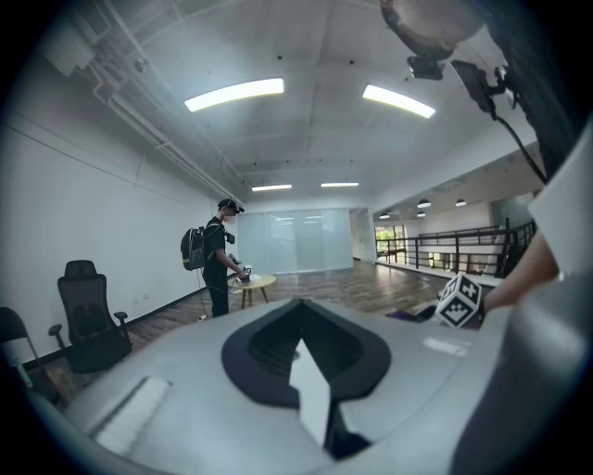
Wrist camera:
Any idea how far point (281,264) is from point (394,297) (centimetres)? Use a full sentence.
A straight line from point (281,264) to point (394,297) would be 329.8 cm long.
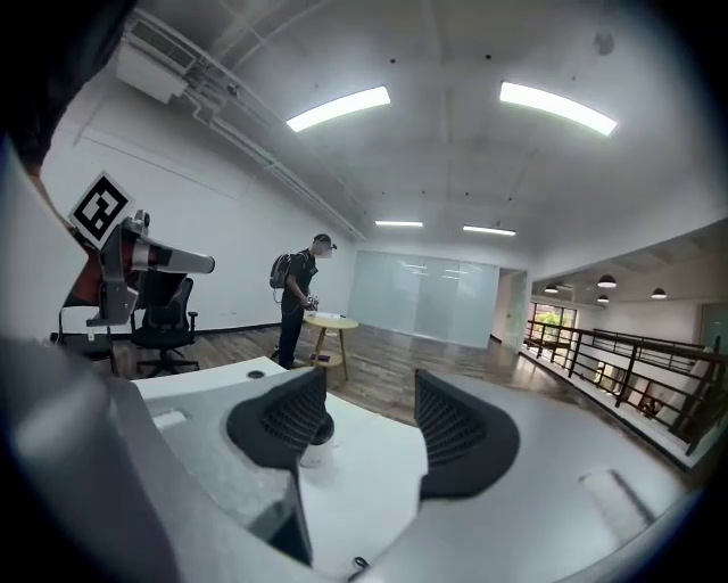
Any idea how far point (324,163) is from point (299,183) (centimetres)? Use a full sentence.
A straight line from point (324,163) to point (299,183) would be 52.5 cm long.
